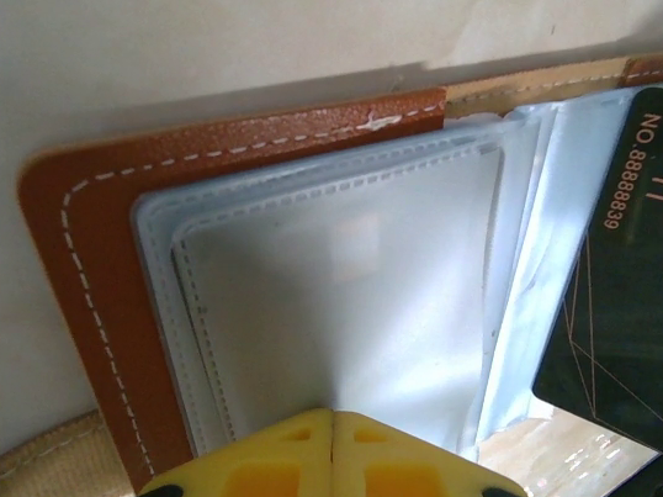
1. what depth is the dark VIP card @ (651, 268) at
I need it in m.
0.104 meters.
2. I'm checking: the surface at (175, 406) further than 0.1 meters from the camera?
No.
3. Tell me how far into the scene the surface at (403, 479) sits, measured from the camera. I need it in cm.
7.1 centimeters.
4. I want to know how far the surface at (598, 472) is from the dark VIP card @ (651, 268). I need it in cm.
19.0 centimeters.
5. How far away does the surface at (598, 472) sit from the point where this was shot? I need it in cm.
24.3 centimeters.
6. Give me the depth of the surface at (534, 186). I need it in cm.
9.4 centimeters.
